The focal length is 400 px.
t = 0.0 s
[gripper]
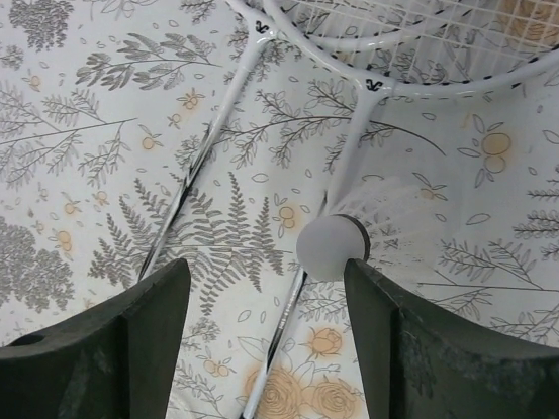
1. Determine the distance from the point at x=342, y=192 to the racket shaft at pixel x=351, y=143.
roughly 30 millimetres
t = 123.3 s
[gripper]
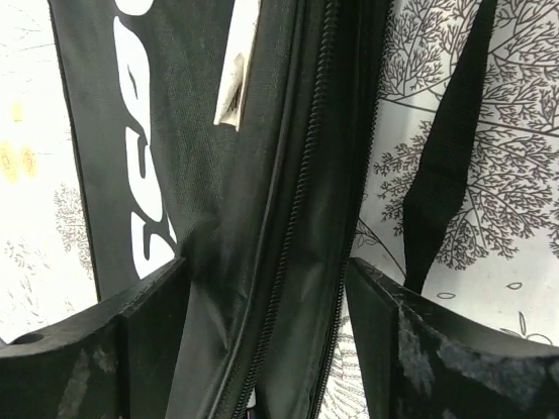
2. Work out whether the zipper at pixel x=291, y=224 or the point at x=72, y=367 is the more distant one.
That would be the zipper at pixel x=291, y=224.
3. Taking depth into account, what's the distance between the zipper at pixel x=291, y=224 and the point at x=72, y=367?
Straight line: 70 millimetres.
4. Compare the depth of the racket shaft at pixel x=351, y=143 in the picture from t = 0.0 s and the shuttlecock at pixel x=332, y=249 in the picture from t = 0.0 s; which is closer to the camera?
It's the shuttlecock.
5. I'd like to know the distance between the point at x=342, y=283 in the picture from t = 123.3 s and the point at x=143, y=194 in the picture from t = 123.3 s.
~101 millimetres
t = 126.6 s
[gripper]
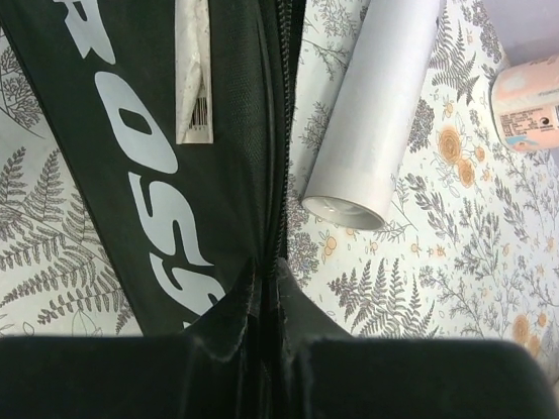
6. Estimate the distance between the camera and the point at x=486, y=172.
Maybe 481 millimetres.
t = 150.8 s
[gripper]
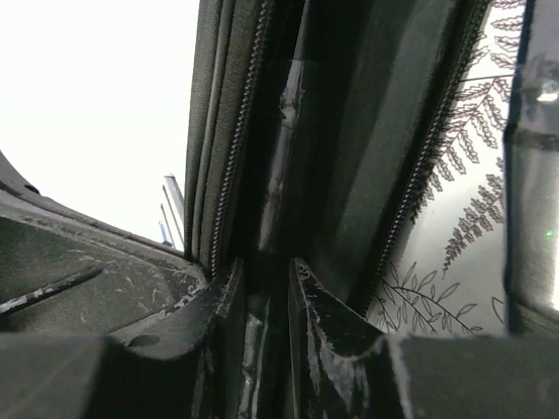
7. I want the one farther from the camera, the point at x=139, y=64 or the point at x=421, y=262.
My answer is the point at x=139, y=64.
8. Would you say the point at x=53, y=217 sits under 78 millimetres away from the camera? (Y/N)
N
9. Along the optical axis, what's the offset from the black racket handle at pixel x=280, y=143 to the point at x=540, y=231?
Something like -43 millimetres.
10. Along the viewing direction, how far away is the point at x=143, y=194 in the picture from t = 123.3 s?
It's 187 millimetres away.
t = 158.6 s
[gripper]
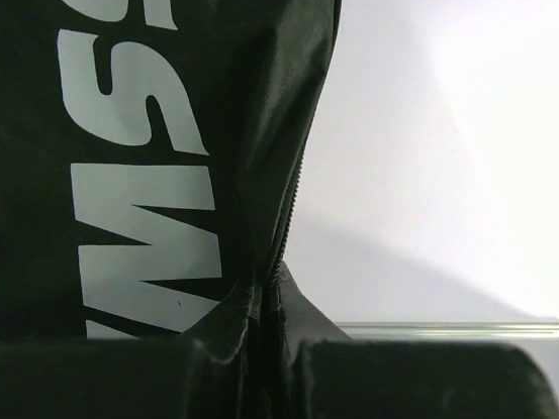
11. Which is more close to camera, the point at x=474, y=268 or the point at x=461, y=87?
The point at x=461, y=87 sits closer.
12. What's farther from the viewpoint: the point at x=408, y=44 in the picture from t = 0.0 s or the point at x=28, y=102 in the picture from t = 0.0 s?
the point at x=28, y=102 in the picture from t = 0.0 s
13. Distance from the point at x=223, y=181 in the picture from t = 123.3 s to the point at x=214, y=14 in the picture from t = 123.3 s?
My estimate is 53 millimetres.
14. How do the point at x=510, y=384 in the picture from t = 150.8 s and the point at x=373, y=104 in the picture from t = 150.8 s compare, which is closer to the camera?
The point at x=510, y=384 in the picture from t = 150.8 s sits closer.
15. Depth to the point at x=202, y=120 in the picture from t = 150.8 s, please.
It's about 116 millimetres away.
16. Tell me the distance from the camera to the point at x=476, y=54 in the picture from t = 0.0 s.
About 197 millimetres.
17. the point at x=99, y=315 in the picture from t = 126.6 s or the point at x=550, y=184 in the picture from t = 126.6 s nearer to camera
Closer: the point at x=99, y=315 in the picture from t = 126.6 s
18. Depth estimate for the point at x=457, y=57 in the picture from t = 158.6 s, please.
663 millimetres from the camera.
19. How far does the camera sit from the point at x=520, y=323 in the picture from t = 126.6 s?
Looks like 506 millimetres.
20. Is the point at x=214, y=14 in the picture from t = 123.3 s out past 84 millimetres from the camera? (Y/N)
Y
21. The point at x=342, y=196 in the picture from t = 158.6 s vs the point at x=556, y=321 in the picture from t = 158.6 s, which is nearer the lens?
The point at x=342, y=196 in the picture from t = 158.6 s sits closer.
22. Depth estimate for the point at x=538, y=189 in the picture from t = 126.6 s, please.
Approximately 547 millimetres.
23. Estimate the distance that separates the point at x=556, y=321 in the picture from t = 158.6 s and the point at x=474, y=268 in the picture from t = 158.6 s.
It comes to 304 millimetres.
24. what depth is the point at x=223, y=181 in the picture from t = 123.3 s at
Close to 132 millimetres.
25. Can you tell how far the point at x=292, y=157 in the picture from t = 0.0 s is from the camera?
235 millimetres, roughly.
